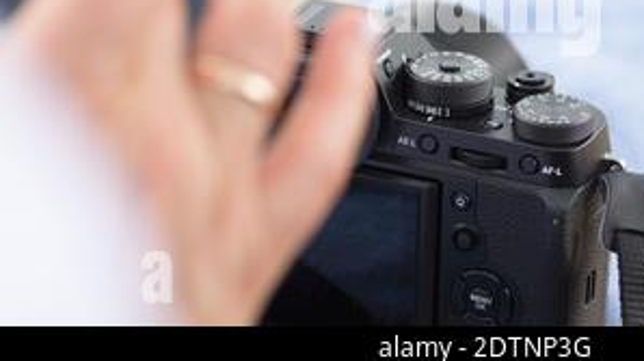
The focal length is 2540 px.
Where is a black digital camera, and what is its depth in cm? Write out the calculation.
Location: (461, 195)
Edges: (361, 321), (552, 78)
Size in pixels = √((552 − 361)² + (321 − 78)²) = 309 px
True size ≈ 7.8 cm
Depth = focal length × true size / size in pixels = 2540 × 7.8 / 309 = 64.1 cm
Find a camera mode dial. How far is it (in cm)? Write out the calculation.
Location: (448, 83)
Edges: (405, 83), (491, 85)
Size in pixels = √((491 − 405)² + (85 − 83)²) = 86 px
True size ≈ 2.2 cm
Depth = focal length × true size / size in pixels = 2540 × 2.2 / 86 = 65.0 cm
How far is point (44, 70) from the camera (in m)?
0.457
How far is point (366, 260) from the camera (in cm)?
64.5
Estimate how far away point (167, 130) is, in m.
0.472
